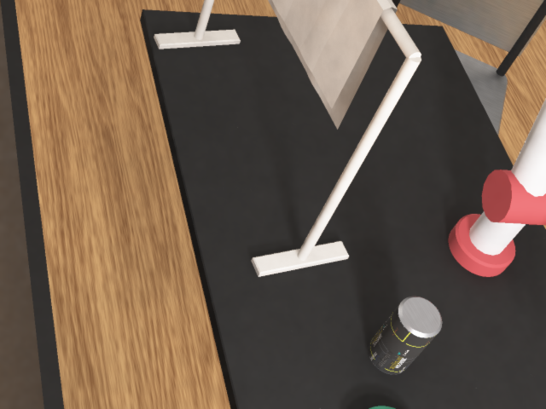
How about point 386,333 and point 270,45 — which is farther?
point 270,45

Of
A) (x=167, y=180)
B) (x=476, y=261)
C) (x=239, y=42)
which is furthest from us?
(x=167, y=180)

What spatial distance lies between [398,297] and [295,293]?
0.568 ft

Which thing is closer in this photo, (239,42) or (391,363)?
(391,363)

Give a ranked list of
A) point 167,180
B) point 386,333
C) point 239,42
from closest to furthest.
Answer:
point 386,333, point 239,42, point 167,180

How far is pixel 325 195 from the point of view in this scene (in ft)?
4.74

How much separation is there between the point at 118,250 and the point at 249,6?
121.8 centimetres

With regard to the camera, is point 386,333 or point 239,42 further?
point 239,42

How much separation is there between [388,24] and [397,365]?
0.49m

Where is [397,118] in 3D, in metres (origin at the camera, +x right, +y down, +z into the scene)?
(0.233, -0.161, 1.615)

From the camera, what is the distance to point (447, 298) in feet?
4.55

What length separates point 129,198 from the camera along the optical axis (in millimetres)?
2477

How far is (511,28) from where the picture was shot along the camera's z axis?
2458mm

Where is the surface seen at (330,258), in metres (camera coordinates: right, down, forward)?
(0.091, 0.085, 1.352)

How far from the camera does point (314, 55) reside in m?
1.19

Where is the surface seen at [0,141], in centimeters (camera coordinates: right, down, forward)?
(-41.1, -9.5, 129.9)

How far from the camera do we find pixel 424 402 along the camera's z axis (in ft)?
4.12

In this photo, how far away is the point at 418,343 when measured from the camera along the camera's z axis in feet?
3.91

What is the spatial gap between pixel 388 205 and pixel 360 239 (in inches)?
3.99

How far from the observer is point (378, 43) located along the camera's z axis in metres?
1.10

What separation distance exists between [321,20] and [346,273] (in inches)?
16.21

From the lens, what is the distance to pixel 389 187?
4.925 ft

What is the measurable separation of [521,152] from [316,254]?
1.150ft
